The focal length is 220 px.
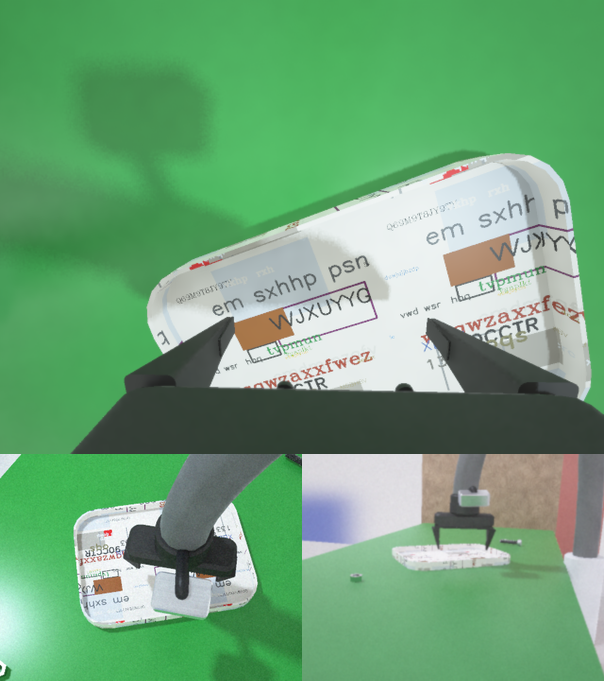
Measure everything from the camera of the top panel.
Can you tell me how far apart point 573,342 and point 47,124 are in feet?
1.123

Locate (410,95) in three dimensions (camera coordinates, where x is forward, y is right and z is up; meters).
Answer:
(0.117, 0.059, 0.072)

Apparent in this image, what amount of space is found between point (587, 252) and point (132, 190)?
28.3 cm

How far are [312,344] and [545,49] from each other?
21.2 centimetres

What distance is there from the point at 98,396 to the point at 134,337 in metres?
0.067

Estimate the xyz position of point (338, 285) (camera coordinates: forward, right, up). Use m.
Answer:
(0.139, 0.024, -0.038)

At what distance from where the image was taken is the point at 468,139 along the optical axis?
0.397ft

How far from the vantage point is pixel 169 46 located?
0.381ft

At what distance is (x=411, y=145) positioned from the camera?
0.123 meters

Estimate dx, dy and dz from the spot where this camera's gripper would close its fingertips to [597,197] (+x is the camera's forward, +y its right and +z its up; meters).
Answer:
(0.007, 0.157, 0.071)

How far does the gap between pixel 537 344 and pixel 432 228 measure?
11.1cm

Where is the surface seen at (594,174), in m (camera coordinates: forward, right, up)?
(0.123, 0.166, 0.030)

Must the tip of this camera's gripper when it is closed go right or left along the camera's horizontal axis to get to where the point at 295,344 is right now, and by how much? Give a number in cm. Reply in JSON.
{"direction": "left", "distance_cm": 1.9}

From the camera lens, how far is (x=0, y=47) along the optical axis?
4.69 inches

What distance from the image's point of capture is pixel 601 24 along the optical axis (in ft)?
0.353

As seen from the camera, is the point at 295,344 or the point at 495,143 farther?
the point at 295,344

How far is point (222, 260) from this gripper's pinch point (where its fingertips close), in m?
0.076

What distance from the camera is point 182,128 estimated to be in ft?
0.410

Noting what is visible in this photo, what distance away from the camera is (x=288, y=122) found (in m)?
0.122

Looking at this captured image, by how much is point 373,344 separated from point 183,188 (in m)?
0.161

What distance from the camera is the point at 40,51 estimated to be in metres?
0.119

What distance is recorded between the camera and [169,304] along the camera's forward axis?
14.7cm
